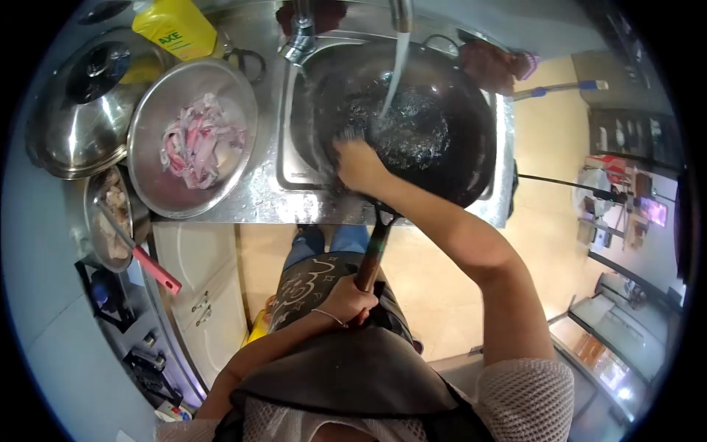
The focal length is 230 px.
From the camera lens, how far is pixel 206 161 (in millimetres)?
362

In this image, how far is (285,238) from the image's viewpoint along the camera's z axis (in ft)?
3.765

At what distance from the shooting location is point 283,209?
1.389ft

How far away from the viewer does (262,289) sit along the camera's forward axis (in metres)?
1.250

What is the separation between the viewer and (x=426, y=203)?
0.260 metres

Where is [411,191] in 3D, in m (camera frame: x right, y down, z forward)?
(0.080, -0.044, 0.271)

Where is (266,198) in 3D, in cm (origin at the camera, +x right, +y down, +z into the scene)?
(-15.3, -5.4, 41.4)

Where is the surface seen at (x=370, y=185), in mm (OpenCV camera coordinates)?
(31, -53, 287)

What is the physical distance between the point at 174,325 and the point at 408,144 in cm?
79.8

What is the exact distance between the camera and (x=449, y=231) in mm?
249

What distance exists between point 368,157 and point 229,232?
0.904 meters

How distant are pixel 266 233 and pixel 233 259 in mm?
227

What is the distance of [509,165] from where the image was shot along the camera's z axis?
1.500ft

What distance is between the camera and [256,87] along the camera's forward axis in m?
0.355

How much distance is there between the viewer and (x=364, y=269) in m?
0.358
